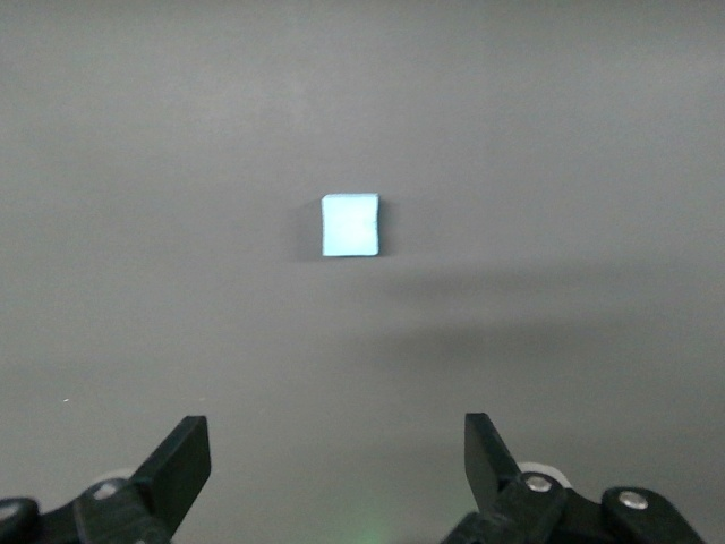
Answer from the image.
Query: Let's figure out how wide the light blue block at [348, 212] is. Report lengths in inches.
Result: 2 inches.
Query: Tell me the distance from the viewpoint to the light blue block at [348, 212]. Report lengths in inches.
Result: 18 inches.
